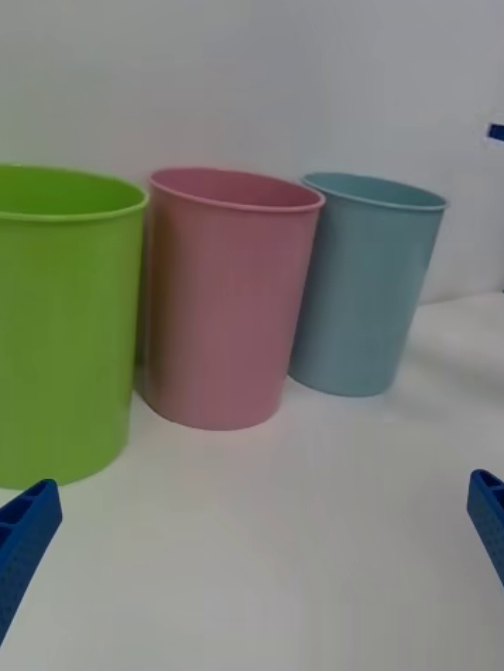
depth at the spot at pixel (492, 505) ... 0.137 metres.
depth reading for the spot at pixel (367, 211) ... 0.533 metres.
the spot at pixel (363, 211) distance from viewpoint ... 0.534 metres.
